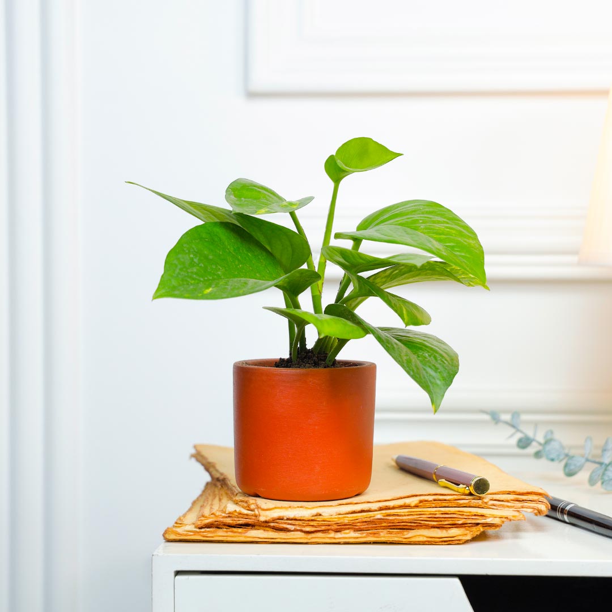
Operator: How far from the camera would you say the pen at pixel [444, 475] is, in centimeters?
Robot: 68.0
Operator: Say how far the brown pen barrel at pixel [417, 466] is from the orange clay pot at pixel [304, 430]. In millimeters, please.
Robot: 120
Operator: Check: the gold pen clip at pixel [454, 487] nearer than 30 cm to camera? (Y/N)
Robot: N
